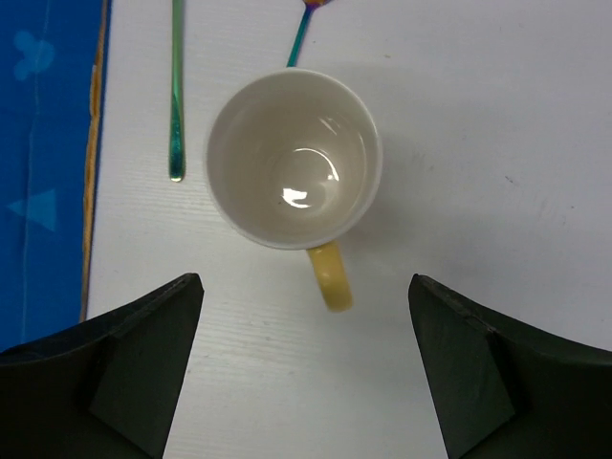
Considering only the image's vertical axis, to reach the cream mug near (294, 162), which way does the rainbow-tinted spoon near (294, 52) need to move?
down

In the direction the gripper is pointing, would moving 27 cm take the fingertips beyond the cream mug near (294, 162)?
yes

